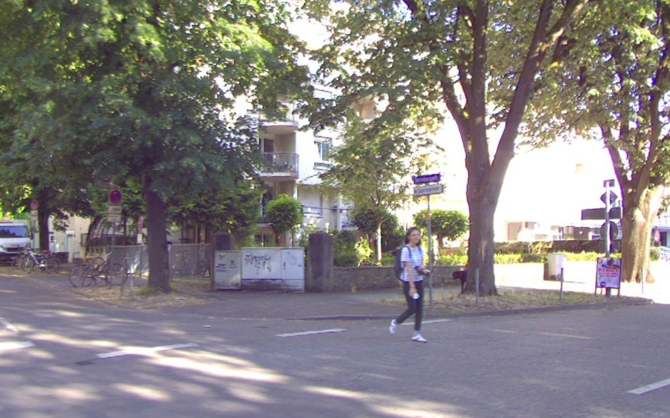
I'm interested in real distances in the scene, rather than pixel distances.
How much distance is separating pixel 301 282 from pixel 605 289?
349 inches

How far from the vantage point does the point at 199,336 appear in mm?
8788

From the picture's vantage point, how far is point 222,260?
16.2 metres

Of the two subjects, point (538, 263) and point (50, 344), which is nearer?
point (50, 344)

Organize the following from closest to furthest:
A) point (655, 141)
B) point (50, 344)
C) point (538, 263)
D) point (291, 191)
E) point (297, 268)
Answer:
point (50, 344) → point (297, 268) → point (655, 141) → point (538, 263) → point (291, 191)

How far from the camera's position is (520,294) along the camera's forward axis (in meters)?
15.9

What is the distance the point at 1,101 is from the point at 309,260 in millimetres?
16080

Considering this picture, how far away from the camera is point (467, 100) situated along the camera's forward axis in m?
16.5

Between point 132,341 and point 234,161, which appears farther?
point 234,161

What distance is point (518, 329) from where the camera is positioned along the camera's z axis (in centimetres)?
1004

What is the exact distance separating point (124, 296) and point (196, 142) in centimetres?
404

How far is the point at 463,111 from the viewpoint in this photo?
18020mm

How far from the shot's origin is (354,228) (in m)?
38.6

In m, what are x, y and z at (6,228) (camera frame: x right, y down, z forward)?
(-18.48, 0.99, 31.63)

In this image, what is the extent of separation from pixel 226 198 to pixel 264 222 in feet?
25.3

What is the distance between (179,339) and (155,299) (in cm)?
563

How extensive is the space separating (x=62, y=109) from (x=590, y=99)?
20.3m

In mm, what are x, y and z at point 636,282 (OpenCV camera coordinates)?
(9429, 2298, 20364)

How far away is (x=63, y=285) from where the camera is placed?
1706cm

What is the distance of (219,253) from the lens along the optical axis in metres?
16.2

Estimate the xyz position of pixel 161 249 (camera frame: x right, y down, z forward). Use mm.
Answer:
(-4517, 1004, 15071)

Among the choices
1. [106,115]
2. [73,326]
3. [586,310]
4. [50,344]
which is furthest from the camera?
[586,310]
